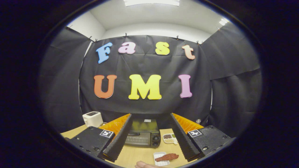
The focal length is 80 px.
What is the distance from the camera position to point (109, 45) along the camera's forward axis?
0.830 meters

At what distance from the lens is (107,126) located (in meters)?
0.080

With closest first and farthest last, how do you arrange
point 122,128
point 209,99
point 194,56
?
point 122,128 < point 209,99 < point 194,56

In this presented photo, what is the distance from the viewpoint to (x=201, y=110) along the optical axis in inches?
29.15

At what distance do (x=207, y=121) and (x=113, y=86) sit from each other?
53.02 inches

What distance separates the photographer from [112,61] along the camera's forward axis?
0.805 meters

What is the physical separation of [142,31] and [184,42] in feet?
2.679

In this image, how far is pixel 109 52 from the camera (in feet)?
2.674

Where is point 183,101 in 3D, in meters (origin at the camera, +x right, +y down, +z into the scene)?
(0.353, 0.212, 0.764)

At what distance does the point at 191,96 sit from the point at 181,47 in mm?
804

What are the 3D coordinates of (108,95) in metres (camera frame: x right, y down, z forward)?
(-0.483, 0.131, 0.737)

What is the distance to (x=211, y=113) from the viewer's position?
69.9 centimetres

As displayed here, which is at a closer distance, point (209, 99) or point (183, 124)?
point (183, 124)

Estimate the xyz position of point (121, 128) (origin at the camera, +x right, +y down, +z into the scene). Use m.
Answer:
(-0.044, 0.072, 0.086)

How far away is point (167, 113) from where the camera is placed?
2.422ft

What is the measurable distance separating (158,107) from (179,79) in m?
0.422

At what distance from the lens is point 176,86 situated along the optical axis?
79.3 cm

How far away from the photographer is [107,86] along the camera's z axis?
75.3 centimetres

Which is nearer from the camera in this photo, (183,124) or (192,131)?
(192,131)

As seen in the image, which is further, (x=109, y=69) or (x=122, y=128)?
(x=109, y=69)

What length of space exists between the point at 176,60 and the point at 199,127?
92.3cm

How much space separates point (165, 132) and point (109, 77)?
2.935ft

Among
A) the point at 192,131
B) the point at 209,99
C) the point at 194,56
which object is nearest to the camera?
the point at 192,131
